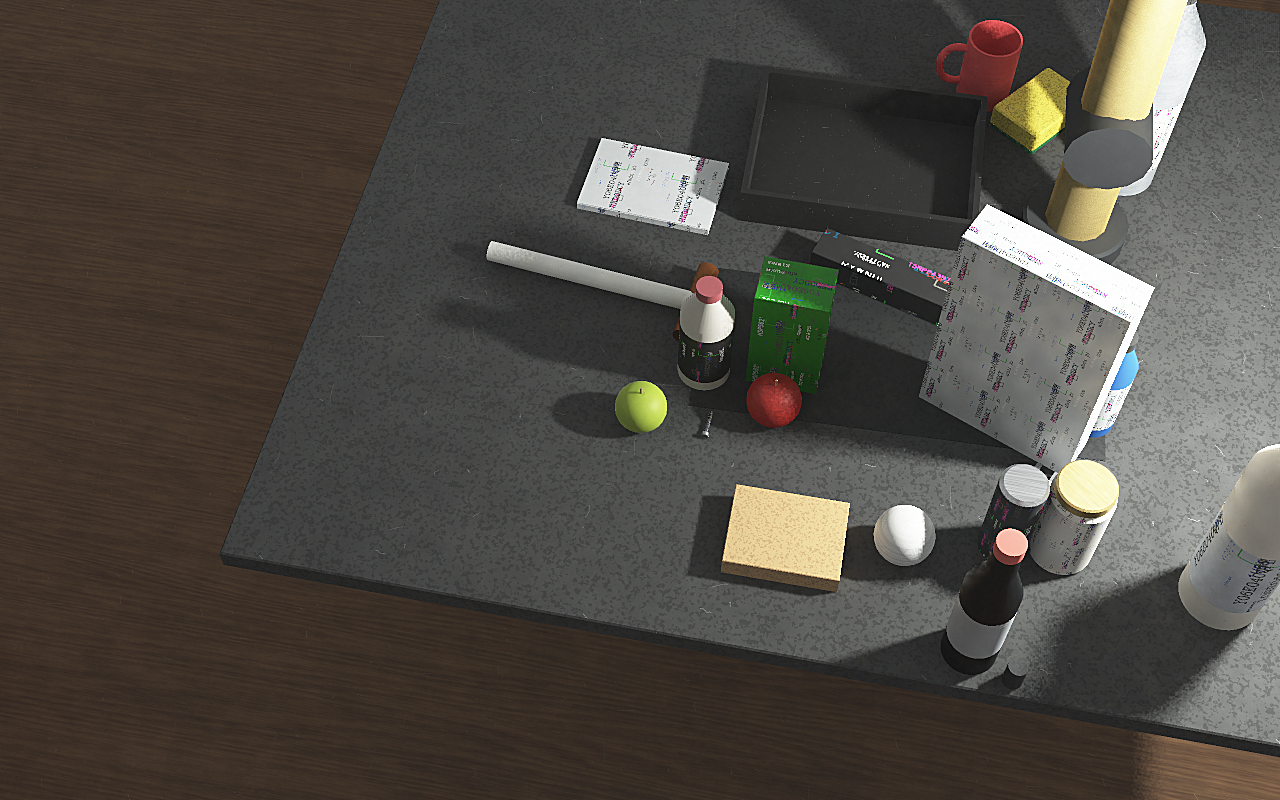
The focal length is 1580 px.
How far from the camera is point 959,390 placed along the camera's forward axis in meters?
1.814

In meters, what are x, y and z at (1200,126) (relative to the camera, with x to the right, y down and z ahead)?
(0.757, -0.369, 2.129)

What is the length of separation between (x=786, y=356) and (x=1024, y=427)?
0.922ft

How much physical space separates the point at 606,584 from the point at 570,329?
353mm

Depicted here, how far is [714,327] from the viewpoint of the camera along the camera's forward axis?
1781 millimetres

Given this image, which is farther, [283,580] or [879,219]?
[283,580]

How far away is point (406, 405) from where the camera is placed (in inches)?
73.22

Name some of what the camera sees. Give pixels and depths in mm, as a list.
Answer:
- bottle (706, 336): 1787 mm

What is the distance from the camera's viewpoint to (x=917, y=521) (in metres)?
1.699

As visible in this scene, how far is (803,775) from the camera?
7.637 ft

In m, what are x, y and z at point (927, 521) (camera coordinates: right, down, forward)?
(0.311, 0.132, 1.707)

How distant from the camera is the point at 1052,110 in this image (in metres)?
2.094

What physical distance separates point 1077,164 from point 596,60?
700 mm

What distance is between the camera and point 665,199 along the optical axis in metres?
2.033

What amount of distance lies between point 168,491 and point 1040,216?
146.9 centimetres

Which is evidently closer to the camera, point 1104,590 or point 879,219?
point 1104,590

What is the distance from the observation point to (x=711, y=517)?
177.6 centimetres
